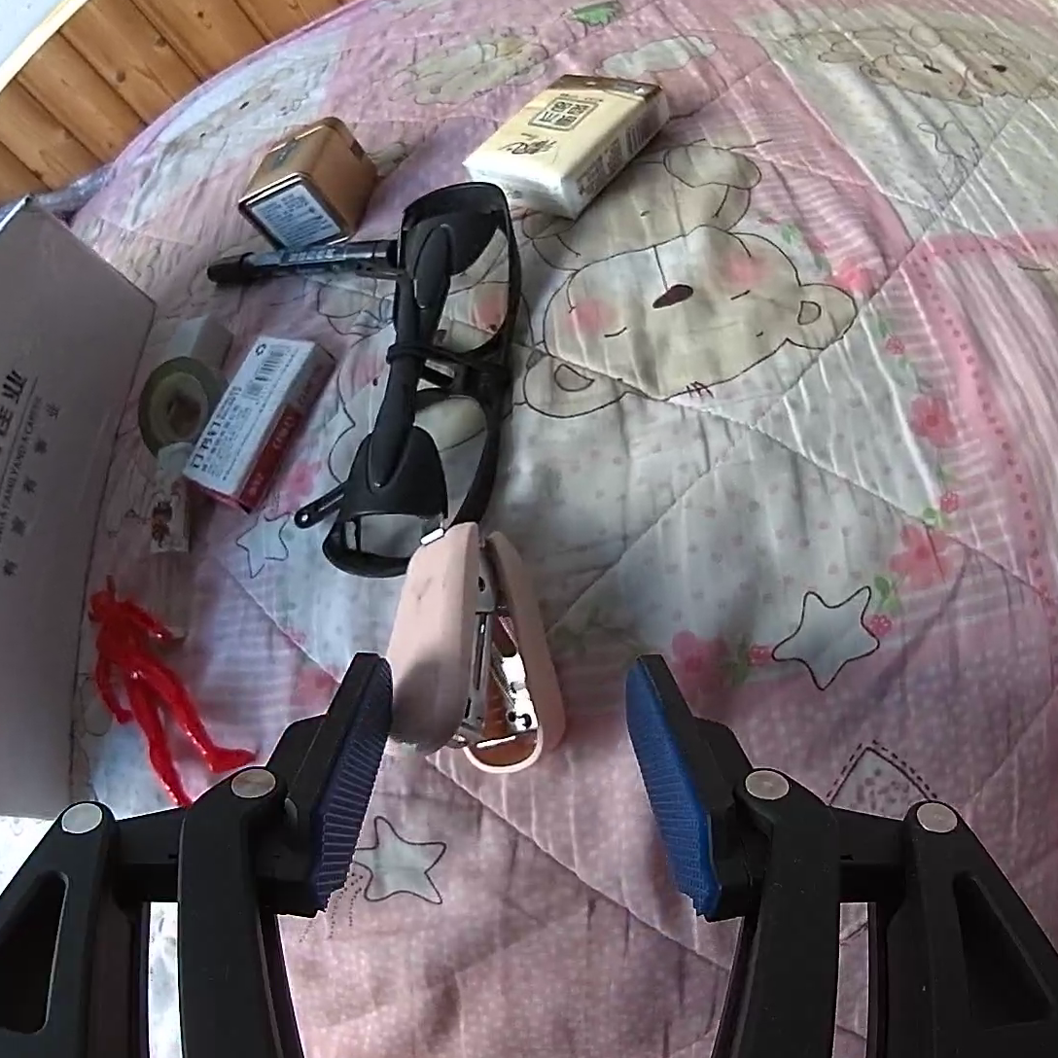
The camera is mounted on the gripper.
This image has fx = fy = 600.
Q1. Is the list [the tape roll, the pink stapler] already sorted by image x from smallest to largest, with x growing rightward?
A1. yes

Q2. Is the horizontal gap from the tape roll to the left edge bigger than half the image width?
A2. no

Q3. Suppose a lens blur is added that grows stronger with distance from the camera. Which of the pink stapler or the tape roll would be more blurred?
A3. the tape roll

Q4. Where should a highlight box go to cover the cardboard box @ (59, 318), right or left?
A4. left

